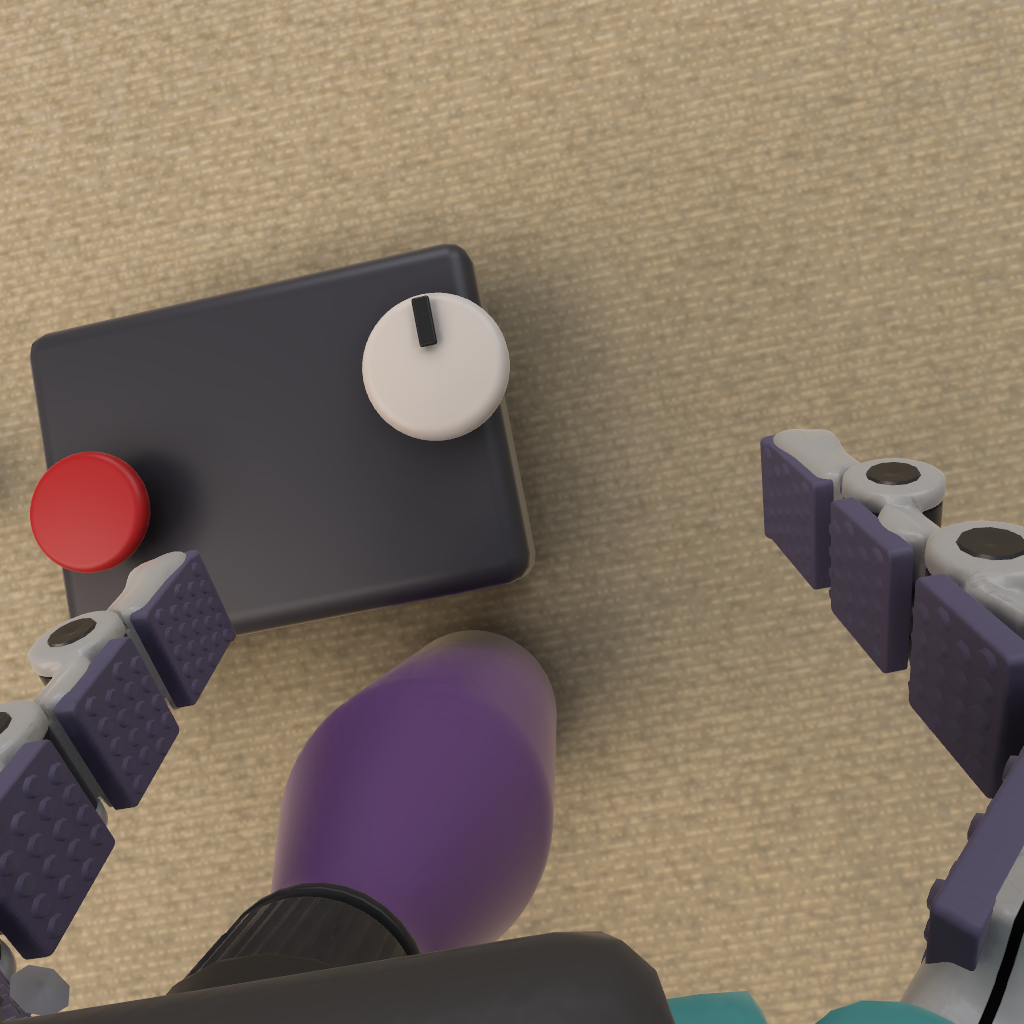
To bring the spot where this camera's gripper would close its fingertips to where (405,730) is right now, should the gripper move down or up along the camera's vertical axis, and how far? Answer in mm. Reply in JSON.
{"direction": "down", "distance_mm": 37}

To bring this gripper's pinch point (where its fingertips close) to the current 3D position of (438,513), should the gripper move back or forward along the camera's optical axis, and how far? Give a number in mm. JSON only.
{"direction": "forward", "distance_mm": 66}

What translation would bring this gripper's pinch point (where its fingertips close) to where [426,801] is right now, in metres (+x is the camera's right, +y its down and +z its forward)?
(-0.009, 0.044, -0.028)

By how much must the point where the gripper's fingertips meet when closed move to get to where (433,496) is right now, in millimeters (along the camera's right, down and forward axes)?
(-18, -11, 66)

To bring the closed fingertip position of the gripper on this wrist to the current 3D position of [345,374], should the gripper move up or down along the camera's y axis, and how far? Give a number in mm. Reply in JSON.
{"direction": "up", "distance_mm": 48}

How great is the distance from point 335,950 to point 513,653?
0.153m

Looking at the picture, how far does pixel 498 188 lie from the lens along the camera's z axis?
0.887ft

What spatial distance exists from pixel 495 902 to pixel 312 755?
46mm

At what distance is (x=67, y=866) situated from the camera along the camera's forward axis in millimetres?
98

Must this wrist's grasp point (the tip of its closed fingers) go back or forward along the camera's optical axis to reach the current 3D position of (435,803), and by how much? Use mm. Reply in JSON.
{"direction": "back", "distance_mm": 27}

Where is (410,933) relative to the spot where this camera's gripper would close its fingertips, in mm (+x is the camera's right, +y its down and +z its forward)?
(-8, 53, -50)

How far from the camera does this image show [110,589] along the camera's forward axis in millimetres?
222

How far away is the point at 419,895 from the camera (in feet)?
0.348

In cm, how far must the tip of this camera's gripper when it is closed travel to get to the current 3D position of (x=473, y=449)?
7.1

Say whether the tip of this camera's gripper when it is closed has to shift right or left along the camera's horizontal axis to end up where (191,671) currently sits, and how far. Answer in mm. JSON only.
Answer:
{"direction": "left", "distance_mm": 56}

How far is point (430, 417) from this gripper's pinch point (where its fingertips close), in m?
0.060

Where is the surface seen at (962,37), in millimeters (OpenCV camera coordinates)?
(165, -174, 260)

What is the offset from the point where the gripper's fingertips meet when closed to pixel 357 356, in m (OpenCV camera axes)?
(-0.042, -0.054, 0.070)

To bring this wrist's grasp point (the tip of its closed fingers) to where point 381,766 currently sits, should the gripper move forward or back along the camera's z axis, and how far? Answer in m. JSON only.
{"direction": "back", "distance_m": 0.022}

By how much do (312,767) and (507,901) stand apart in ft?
0.146
